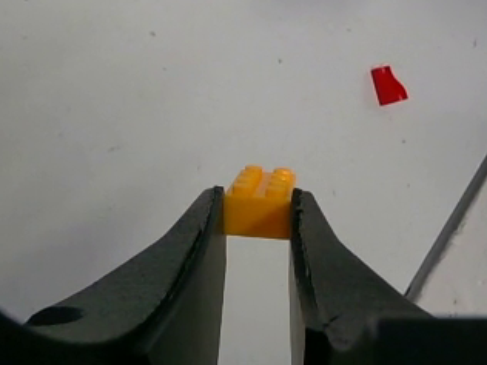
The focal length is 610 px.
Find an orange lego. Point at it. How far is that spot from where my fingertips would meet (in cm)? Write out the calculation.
Where the fingertips would meet: pixel (257, 201), depth ~ 14.9 cm
Orange lego: pixel (258, 199), depth ~ 13.5 cm
Ahead = object depth - fingertip depth = 13.5 - 14.9 = -1.4 cm
Right of the fingertips ~ 0.1 cm
Down from the fingertips ~ -0.2 cm
Total distance = sqrt(ahead**2 + right**2 + down**2) = sqrt((-1.4)**2 + 0.1**2 + (-0.2)**2) = 1.4 cm
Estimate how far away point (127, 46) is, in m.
0.36
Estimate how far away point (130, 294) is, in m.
0.08
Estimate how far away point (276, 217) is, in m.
0.12
